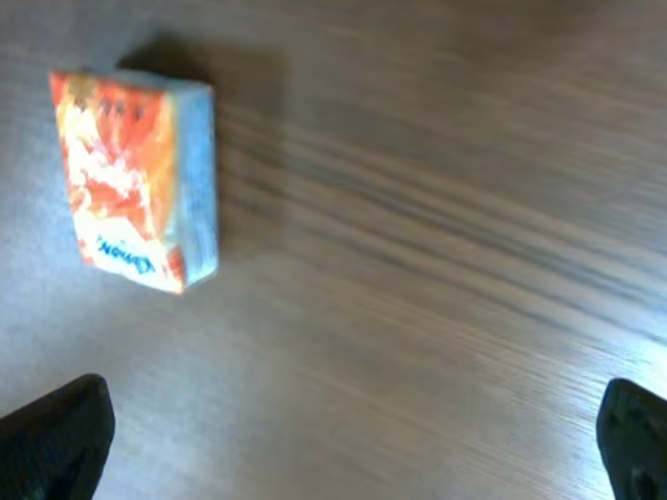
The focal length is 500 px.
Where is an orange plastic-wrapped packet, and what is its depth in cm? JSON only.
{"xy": [135, 115], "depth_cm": 15.9}
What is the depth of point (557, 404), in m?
0.175
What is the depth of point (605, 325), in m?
0.158
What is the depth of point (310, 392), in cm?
21.6
